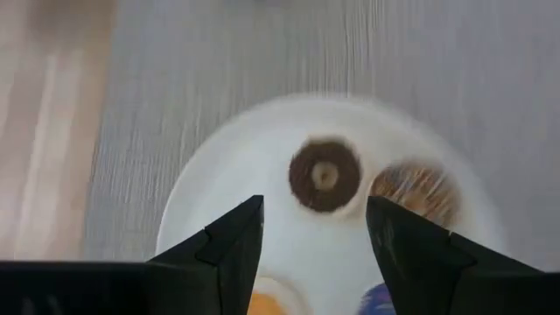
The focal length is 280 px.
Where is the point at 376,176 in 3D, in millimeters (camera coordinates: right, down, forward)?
(51, 8, 152)

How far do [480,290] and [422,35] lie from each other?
170mm

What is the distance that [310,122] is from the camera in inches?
6.83

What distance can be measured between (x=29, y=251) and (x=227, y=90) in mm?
222

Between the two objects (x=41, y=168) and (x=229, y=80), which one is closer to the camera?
(x=229, y=80)

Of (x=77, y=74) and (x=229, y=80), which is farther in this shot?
(x=77, y=74)

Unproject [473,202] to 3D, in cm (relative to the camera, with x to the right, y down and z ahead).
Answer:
(10.3, 2.3, 15.2)

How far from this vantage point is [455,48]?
0.168m

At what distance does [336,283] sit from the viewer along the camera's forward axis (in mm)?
159

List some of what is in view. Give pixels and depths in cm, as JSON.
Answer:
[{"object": "dark brown donut", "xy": [325, 176], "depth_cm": 16.8}, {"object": "white plate", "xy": [227, 174], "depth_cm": 19.1}, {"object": "speckled donut", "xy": [416, 192], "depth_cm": 14.3}]

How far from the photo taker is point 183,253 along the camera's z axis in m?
0.063

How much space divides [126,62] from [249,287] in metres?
0.241

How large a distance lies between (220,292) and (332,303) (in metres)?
0.116

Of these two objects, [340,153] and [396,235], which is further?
[340,153]

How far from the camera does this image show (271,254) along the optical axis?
174 mm

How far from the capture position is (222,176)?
19.1 cm

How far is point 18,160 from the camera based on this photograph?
26.9cm

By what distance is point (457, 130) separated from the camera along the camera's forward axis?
160 mm
